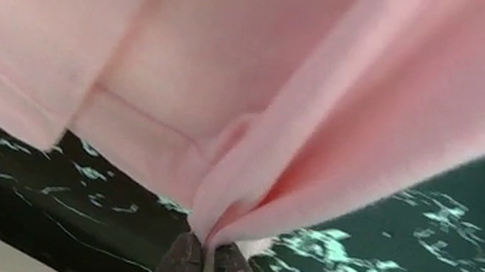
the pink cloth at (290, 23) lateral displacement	2 centimetres to the right.
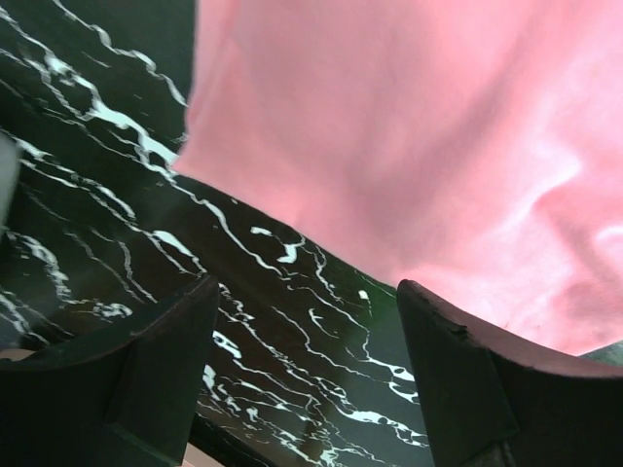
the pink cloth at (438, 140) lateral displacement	5 centimetres to the right.
